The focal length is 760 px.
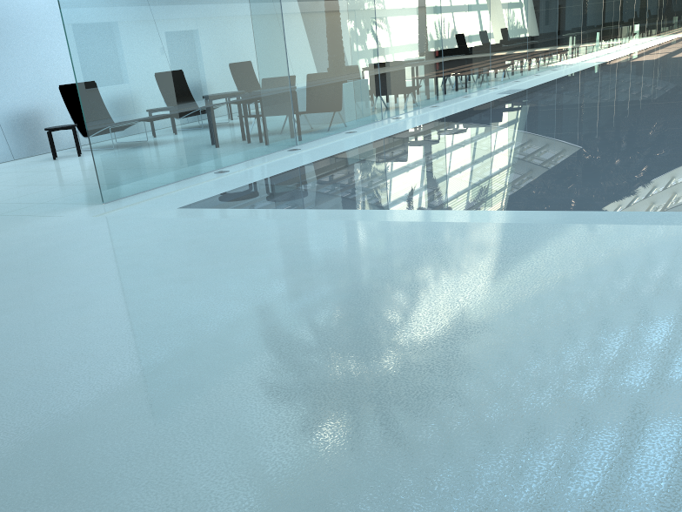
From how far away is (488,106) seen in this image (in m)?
14.8

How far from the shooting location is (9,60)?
14675mm

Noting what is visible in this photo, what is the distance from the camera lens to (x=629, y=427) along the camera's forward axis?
8.32 feet

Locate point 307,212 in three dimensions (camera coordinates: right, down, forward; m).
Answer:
(-0.30, -0.38, 6.93)

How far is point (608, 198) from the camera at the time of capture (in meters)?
6.25

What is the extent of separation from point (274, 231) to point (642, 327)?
3.34 metres

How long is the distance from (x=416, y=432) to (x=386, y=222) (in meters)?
3.48

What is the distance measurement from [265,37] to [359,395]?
28.4ft

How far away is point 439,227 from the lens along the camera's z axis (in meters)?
5.66

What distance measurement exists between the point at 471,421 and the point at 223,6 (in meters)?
8.44

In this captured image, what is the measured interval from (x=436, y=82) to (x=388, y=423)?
13.9 metres

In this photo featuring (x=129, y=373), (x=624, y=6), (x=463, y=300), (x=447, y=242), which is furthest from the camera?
(x=624, y=6)

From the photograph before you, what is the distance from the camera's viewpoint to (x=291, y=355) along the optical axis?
11.4ft

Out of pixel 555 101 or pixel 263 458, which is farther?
pixel 555 101

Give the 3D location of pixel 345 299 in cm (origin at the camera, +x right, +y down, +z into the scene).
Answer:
(3, 24, 424)

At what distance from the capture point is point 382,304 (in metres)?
4.08

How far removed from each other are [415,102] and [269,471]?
43.5 ft

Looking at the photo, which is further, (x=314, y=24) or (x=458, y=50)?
(x=458, y=50)

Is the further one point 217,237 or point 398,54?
point 398,54

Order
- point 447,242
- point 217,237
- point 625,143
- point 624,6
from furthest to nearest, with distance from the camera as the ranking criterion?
point 624,6, point 625,143, point 217,237, point 447,242

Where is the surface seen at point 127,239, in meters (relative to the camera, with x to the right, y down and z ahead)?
(-1.78, -0.13, 6.39)

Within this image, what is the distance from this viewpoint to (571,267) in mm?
4386

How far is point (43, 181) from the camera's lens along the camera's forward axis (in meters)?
10.8
